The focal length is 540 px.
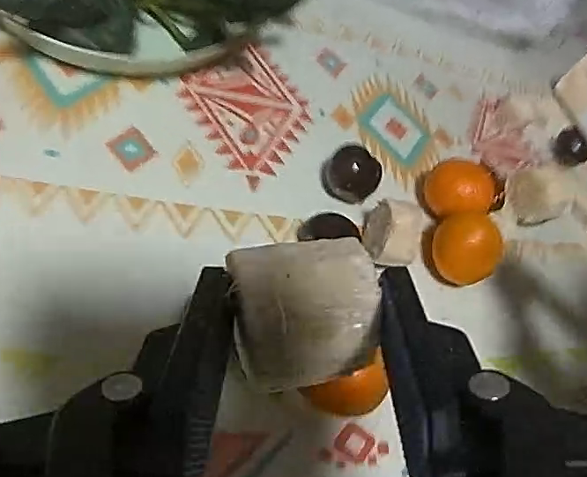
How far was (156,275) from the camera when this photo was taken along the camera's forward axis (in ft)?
0.683

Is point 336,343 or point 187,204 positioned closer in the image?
point 336,343

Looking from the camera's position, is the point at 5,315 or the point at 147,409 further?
the point at 5,315

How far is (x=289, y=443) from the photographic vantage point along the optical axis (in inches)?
7.73

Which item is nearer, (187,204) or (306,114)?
(187,204)

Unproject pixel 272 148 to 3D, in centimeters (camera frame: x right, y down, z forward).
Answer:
(-1.0, -4.4, 26.3)

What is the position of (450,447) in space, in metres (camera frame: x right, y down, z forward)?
(0.024, 0.033, 0.077)

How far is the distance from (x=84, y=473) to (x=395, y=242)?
0.184m

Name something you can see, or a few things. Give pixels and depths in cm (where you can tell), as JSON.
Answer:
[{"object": "orange", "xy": [347, 389]}, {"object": "pale chunk", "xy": [303, 312], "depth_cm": 11.8}]

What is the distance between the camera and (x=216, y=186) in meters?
0.239

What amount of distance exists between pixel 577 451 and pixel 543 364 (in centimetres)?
21.5

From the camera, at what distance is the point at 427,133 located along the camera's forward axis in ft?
1.042

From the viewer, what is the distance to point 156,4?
24.6 centimetres

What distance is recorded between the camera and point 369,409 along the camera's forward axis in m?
0.193

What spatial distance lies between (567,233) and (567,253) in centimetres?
1.7

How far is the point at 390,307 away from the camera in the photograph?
0.110 m

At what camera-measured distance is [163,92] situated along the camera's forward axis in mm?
253

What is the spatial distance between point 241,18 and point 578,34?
18.48 inches
